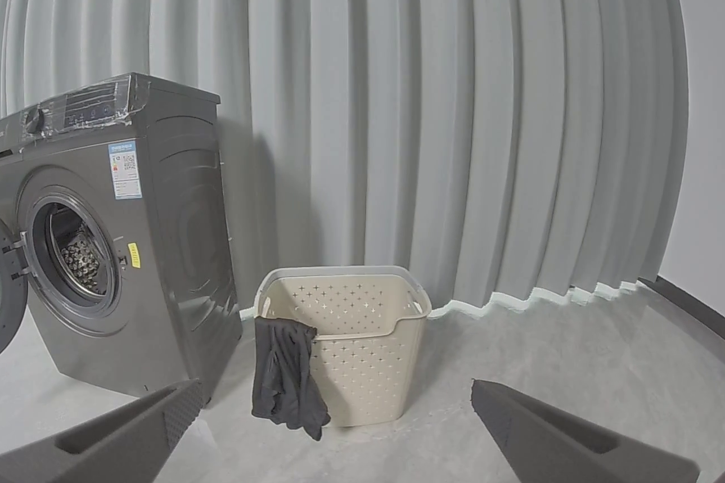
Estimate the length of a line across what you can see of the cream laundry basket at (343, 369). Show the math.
True span: about 42.2 cm
Edges: (342, 267), (345, 426)
Span in the image = sqrt((345 - 342)^2 + (426 - 267)^2) = 159 px
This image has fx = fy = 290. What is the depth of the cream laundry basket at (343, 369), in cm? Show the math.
Depth = focal length * true span / span in the image = 290 * 42.2 / 159 = 77.0 cm
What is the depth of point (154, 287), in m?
0.569
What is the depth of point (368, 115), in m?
0.982
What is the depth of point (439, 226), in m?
1.069
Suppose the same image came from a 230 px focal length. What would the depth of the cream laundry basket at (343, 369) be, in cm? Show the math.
Depth = focal length * true span / span in the image = 230 * 42.2 / 159 = 61.0 cm
